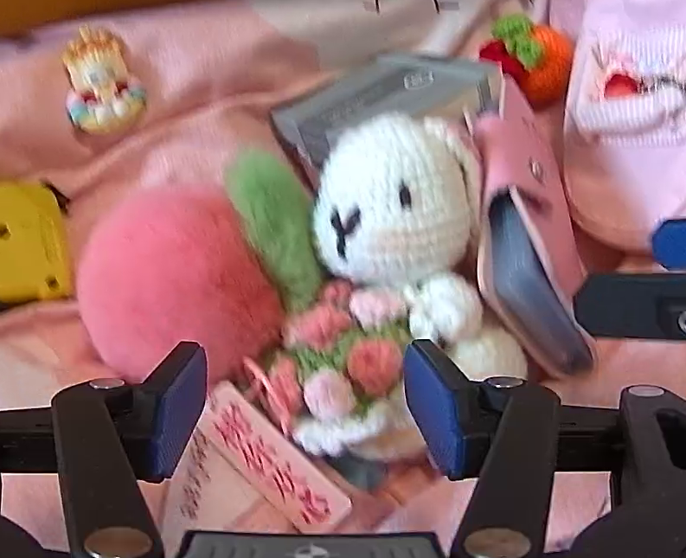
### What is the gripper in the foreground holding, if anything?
Nothing, its jaws are open.

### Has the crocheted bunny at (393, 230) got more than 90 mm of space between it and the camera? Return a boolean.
True

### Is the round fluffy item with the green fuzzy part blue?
No, the round fluffy item is pink.

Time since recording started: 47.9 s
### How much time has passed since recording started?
47.9 s

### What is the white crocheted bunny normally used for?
It is normally used as a soft toy or a decoration.

